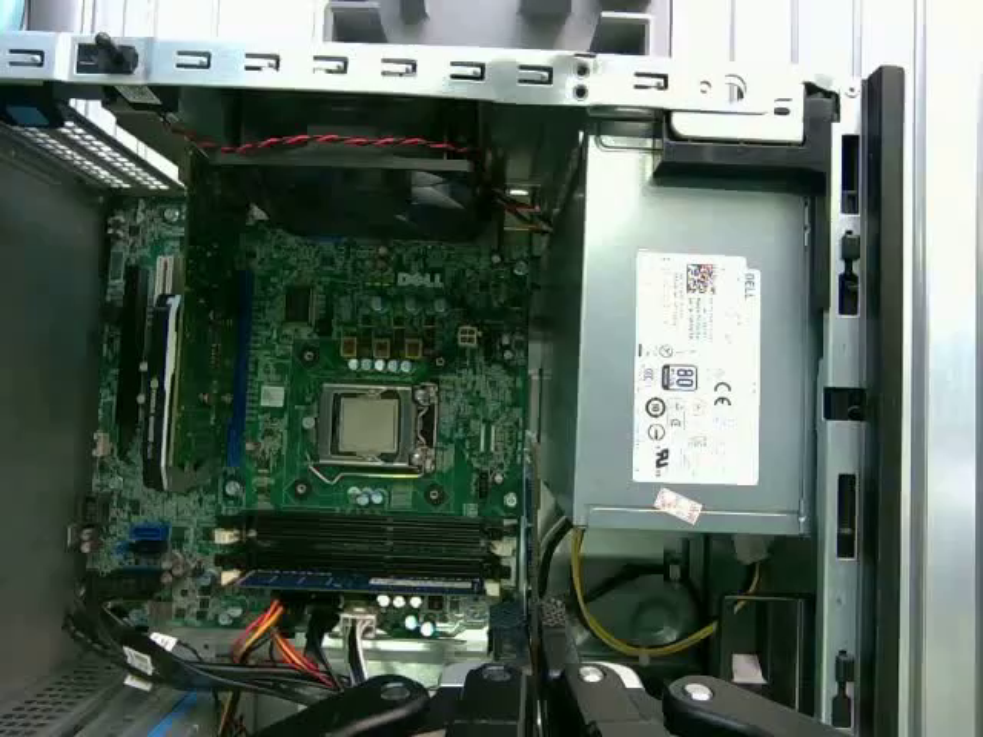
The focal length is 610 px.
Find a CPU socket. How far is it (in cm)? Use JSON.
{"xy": [370, 426], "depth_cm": 33.9}
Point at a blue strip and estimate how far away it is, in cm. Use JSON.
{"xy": [182, 707], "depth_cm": 28.8}
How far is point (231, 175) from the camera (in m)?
0.22
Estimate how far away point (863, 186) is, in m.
0.20
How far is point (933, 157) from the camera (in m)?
0.19
